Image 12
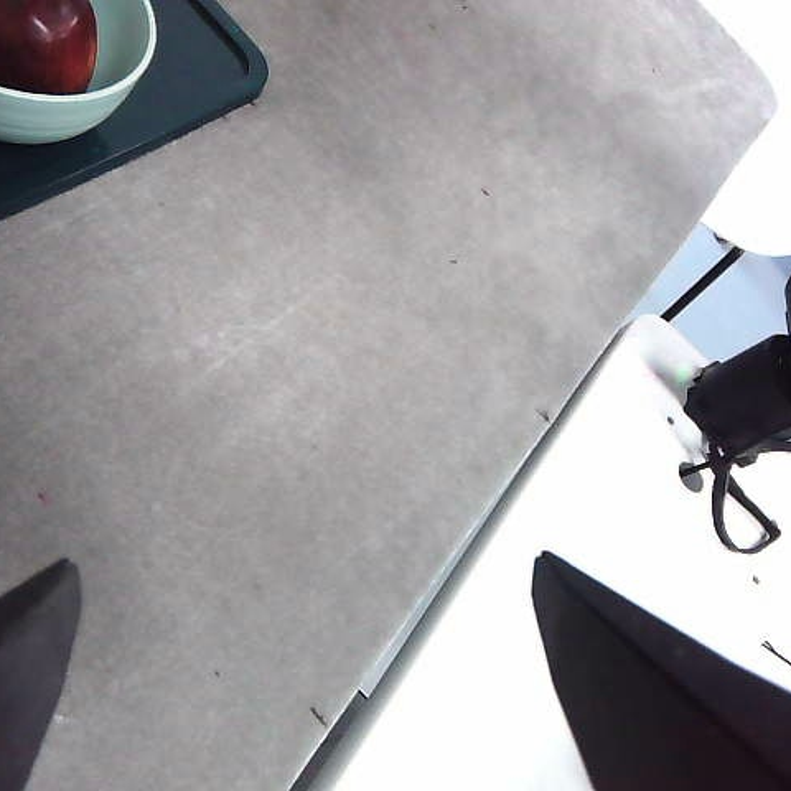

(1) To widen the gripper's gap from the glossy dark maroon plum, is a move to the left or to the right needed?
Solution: Right
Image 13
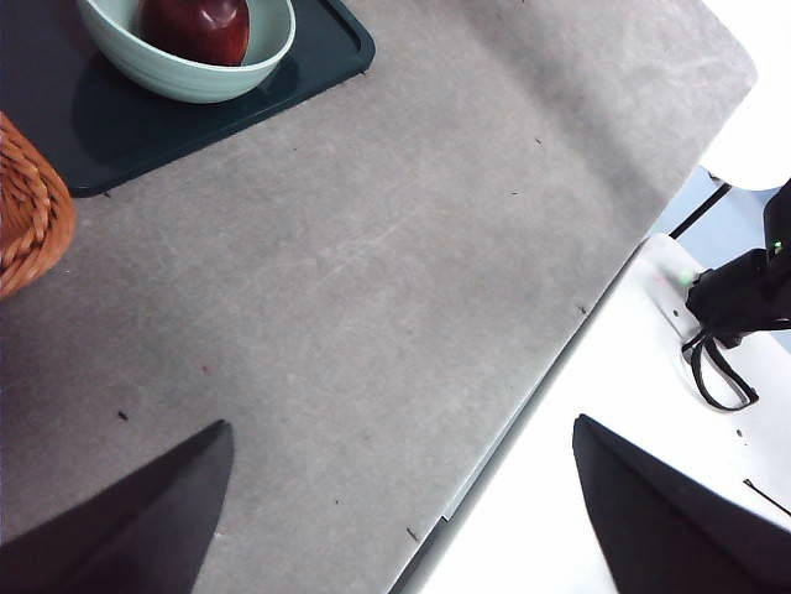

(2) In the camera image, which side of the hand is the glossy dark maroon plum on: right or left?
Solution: Left
